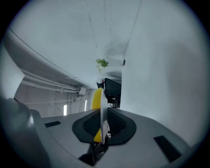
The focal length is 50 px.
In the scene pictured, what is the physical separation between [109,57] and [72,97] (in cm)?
403.4

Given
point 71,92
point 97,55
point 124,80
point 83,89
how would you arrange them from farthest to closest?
point 83,89, point 71,92, point 97,55, point 124,80

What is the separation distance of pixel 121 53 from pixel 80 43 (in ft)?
1.61

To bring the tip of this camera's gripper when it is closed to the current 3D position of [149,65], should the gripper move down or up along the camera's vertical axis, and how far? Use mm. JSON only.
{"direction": "up", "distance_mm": 124}

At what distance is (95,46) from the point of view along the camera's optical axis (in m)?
0.47

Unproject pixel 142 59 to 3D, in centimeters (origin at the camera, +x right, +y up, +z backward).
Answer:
(18.1, 12.4, -20.0)

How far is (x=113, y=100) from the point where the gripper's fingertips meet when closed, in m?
2.56

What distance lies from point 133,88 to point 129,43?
40.8 cm

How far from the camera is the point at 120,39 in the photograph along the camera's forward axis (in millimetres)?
358

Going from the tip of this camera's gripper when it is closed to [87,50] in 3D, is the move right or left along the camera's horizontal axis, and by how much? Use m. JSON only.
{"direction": "left", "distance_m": 0.214}

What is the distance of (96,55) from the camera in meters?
0.62

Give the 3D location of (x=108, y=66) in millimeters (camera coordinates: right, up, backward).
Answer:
(35, 210, -575)

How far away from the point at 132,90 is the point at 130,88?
0.097ft

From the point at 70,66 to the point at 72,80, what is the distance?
6.385 ft

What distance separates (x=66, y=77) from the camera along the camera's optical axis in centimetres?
189.4

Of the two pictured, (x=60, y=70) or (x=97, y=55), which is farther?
(x=60, y=70)

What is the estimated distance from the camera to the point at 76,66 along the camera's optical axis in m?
0.95

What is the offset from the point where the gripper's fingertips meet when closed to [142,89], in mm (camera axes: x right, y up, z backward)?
(172, 27, -87)

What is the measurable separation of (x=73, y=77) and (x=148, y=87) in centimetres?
221.8

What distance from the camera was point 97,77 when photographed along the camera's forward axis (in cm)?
160.7

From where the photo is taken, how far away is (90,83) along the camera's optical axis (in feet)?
9.12

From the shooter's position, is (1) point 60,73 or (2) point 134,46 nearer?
(2) point 134,46

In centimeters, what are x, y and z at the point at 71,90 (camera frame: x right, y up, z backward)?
(-210.3, -42.6, -263.8)

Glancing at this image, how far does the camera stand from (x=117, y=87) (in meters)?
1.22

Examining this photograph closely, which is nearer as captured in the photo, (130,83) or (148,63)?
(148,63)

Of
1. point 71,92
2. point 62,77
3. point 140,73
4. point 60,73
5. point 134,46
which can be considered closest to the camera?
point 140,73
